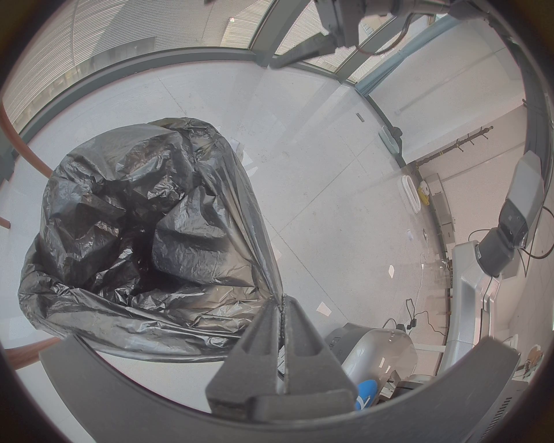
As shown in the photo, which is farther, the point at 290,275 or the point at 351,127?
the point at 351,127

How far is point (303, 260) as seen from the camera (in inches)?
18.99

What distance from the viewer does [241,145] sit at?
1.635 ft

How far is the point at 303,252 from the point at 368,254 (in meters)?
0.406

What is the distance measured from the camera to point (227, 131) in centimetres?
48.4

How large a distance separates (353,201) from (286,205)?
40.5 centimetres

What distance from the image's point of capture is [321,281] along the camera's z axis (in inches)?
19.30

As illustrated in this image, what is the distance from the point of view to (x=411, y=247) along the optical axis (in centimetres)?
101.2

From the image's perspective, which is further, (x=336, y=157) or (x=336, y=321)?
(x=336, y=157)

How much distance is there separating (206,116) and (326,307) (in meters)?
0.818

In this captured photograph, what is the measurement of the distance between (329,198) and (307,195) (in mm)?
129

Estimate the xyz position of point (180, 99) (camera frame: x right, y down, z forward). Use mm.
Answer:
(-376, -481, 425)

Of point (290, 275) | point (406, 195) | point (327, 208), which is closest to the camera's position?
point (290, 275)

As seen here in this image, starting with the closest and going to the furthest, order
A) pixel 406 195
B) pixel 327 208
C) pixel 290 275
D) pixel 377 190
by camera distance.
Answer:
pixel 290 275, pixel 327 208, pixel 377 190, pixel 406 195

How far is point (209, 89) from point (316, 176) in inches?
24.85

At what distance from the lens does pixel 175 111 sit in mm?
404

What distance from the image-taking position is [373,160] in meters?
1.017

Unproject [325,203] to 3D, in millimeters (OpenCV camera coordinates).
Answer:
(207, -79, 613)

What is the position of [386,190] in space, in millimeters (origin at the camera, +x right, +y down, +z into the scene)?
(856, -247, 997)

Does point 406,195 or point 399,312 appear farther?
point 406,195

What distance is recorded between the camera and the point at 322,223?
56.8 cm

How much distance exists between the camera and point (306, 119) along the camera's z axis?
0.744m

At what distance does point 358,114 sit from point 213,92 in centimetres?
145.7
